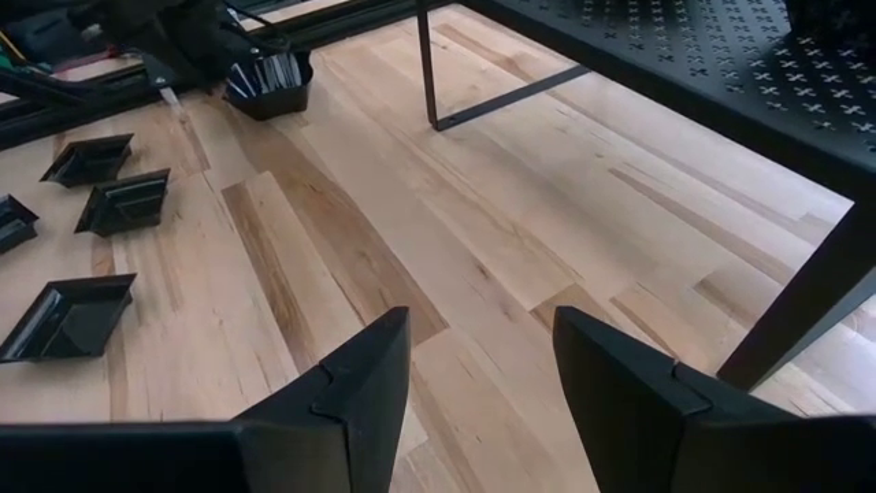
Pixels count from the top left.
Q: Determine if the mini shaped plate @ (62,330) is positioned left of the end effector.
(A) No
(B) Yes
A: B
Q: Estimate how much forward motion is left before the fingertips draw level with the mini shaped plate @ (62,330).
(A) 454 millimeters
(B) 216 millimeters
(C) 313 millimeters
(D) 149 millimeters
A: D
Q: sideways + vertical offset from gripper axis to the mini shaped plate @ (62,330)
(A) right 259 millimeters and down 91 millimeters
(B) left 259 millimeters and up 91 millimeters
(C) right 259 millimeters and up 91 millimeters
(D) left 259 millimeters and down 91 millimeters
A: D
